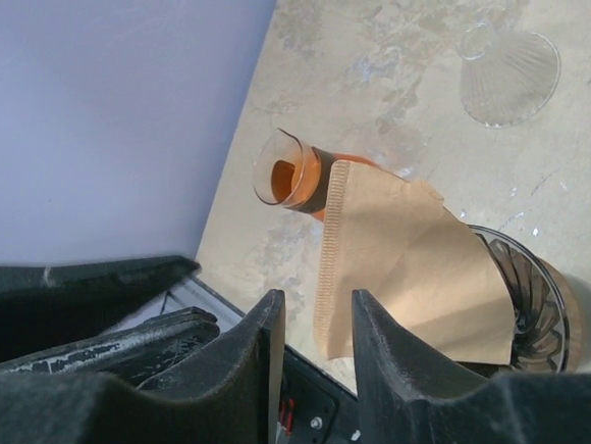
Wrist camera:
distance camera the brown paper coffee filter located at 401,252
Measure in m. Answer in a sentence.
Along the camera's viewing axis, the brown paper coffee filter located at 401,252 is 0.238m out.
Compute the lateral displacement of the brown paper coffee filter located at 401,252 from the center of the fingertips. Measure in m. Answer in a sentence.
The lateral move that lines the hand up with the brown paper coffee filter located at 401,252 is 0.044m to the right.
